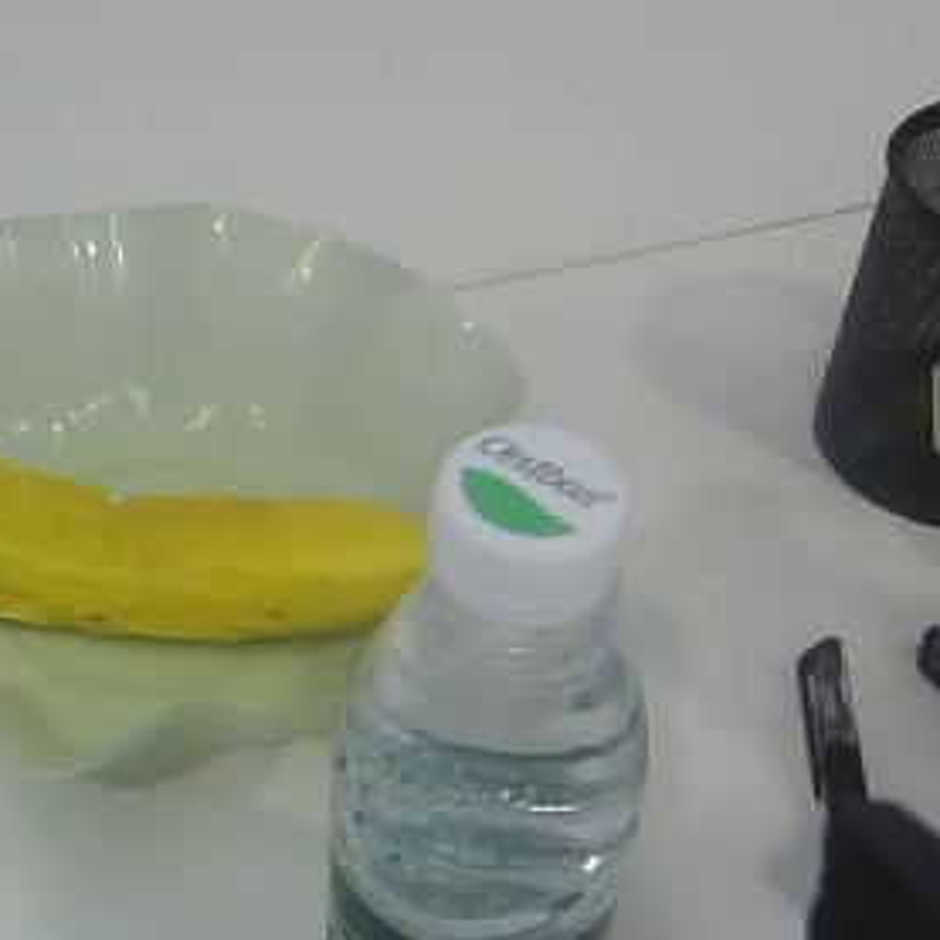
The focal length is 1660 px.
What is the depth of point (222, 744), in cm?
44.6
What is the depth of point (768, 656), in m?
0.481
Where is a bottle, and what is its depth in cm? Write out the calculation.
Pixel: (493, 734)
Edges: (333, 761), (639, 804)
Size in the image = sqrt((639 - 333)**2 + (804 - 761)**2) = 309 px
True size ~ 5.7 cm
Depth = focal length * true size / size in the image = 1660 * 5.7 / 309 = 30.6 cm
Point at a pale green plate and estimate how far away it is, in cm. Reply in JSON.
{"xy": [154, 344], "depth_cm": 53.5}
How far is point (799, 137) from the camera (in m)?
0.687
